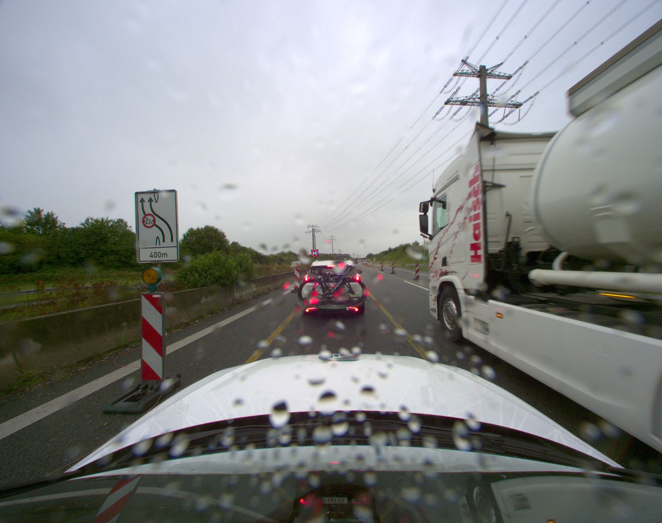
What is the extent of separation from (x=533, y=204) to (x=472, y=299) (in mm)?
1530

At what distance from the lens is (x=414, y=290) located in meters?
12.2

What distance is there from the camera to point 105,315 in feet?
14.4

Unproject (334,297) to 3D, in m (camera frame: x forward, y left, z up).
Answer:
(6.16, 0.03, -0.93)

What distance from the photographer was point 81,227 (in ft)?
157

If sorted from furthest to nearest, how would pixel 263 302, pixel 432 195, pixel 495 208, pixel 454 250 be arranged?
pixel 263 302 → pixel 432 195 → pixel 454 250 → pixel 495 208

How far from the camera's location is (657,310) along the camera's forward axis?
8.00ft

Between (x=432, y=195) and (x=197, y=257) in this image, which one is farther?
(x=197, y=257)

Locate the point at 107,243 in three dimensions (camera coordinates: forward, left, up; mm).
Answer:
(48721, 44914, 3177)

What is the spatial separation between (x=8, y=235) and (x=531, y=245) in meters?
64.9

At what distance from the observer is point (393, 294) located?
11.1m

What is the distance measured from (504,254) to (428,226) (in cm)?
203

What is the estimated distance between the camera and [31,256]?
40.0m

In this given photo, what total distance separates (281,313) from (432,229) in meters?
4.77

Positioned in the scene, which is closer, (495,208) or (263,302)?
(495,208)

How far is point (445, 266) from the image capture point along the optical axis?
497 centimetres

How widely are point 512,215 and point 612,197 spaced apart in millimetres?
1585

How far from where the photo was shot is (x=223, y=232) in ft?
232

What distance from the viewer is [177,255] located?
702 cm

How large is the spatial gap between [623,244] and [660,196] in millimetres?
616

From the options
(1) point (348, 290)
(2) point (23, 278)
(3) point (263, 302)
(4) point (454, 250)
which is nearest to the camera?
(4) point (454, 250)

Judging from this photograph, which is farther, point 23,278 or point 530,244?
point 23,278

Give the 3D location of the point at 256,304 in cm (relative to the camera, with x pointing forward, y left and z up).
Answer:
(913, 291, -161)
